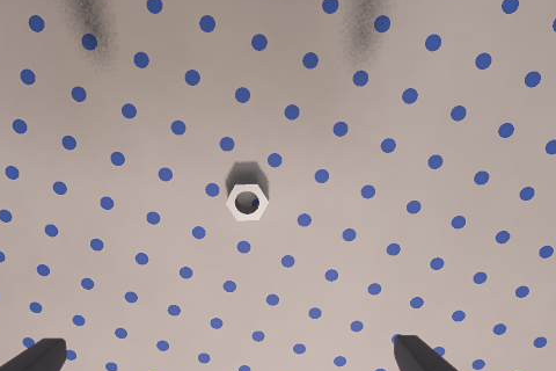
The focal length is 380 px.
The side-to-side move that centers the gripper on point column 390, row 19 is 7 cm to the right.
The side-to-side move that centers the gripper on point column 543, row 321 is 17 cm to the right.
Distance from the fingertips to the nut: 9 cm.
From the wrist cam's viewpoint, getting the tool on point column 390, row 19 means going up.
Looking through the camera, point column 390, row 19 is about 18 cm away.
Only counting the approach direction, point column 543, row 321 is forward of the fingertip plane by 9 cm.
